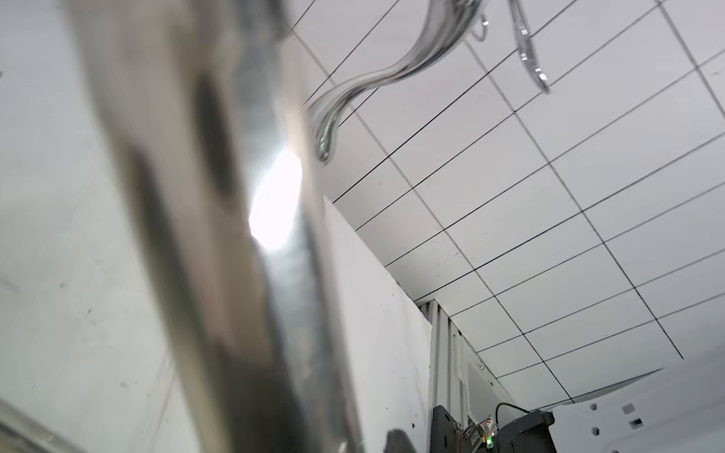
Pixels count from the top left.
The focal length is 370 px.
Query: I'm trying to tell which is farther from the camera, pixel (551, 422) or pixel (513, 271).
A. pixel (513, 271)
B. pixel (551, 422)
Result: A. pixel (513, 271)
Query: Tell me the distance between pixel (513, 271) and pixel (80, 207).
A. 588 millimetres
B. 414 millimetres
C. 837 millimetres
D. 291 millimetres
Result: A. 588 millimetres
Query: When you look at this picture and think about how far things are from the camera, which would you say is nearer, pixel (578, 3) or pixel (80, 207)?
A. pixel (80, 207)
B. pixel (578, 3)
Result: A. pixel (80, 207)
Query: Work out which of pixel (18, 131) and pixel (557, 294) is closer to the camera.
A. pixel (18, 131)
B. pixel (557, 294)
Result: A. pixel (18, 131)
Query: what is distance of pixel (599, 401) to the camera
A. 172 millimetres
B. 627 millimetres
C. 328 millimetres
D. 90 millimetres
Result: C. 328 millimetres
